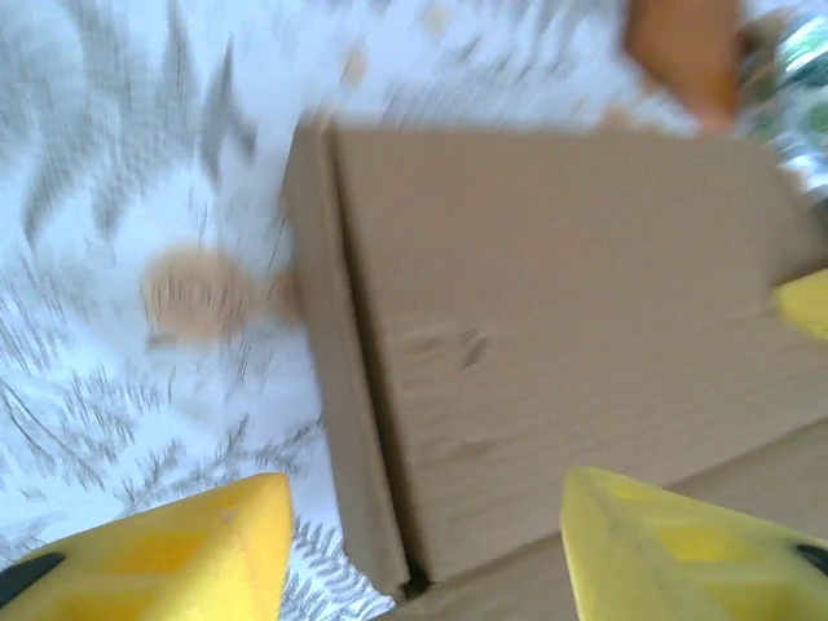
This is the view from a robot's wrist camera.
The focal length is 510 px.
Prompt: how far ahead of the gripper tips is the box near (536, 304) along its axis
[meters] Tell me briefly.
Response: About 0.104 meters along the axis.

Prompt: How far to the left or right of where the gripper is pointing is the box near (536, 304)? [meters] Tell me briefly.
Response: My estimate is 0.042 meters right.

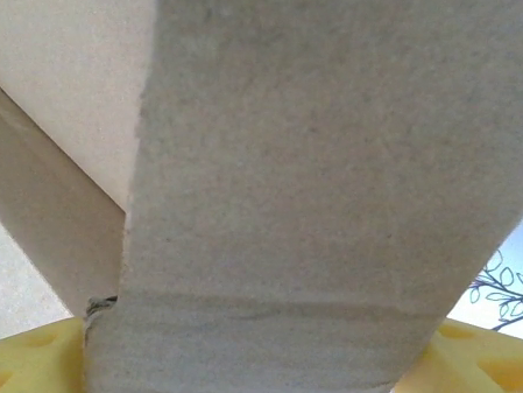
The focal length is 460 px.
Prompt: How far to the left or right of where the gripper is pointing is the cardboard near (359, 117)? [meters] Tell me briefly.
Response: My estimate is 0.012 meters right.

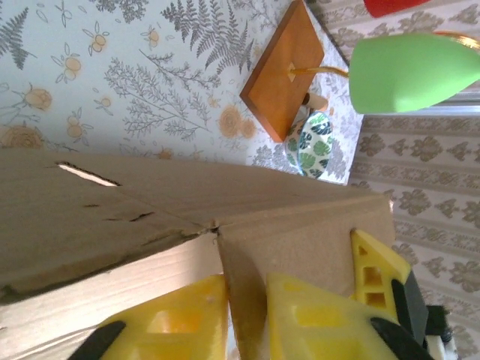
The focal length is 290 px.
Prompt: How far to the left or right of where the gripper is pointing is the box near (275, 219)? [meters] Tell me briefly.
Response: My estimate is 0.011 meters right.

